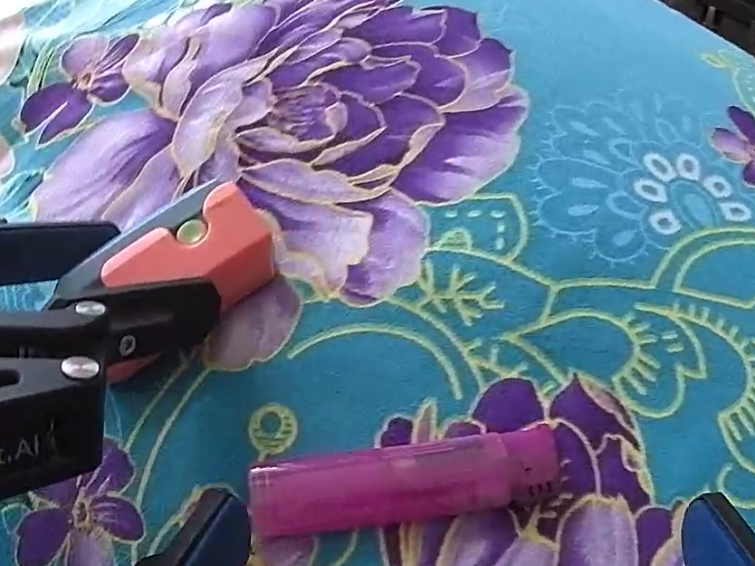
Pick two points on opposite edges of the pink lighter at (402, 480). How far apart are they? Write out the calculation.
True span ≈ 1.9 cm
Opposite edges: (398, 445), (408, 521)
Apparent span = √((408 - 398)² + (521 - 445)²) = 77 px
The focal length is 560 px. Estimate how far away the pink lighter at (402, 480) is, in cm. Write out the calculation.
Distance = focal length · true span / apparent span = 560 · 1.9 / 77 = 13.8 cm
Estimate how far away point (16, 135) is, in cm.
19.0
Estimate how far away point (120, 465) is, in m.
0.13
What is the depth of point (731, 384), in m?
0.16
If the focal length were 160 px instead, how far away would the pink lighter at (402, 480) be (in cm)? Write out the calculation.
Distance = focal length · true span / apparent span = 160 · 1.9 / 77 = 3.9 cm
